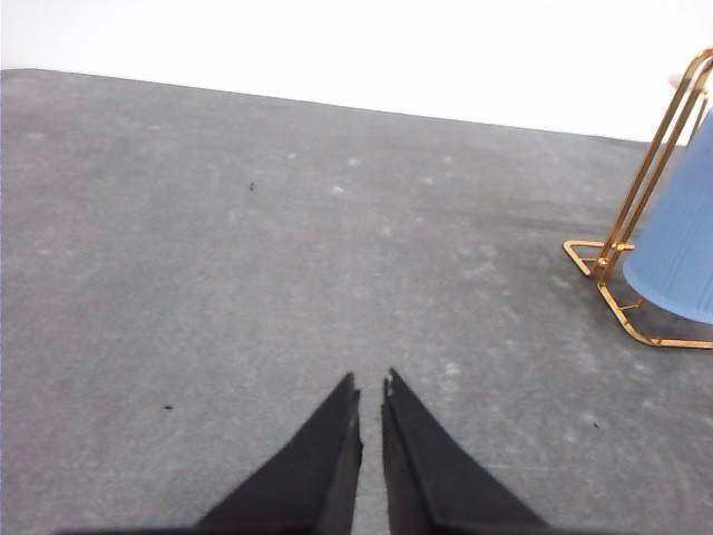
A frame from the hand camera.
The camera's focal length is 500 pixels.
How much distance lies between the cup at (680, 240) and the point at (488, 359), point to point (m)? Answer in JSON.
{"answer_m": 0.130}

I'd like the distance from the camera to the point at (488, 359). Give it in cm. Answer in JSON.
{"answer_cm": 30.7}

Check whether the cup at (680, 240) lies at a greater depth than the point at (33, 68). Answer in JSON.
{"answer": false}

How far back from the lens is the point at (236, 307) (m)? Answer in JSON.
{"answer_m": 0.315}

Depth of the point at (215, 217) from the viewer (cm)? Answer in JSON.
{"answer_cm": 40.2}

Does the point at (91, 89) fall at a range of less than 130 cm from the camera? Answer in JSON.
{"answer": true}

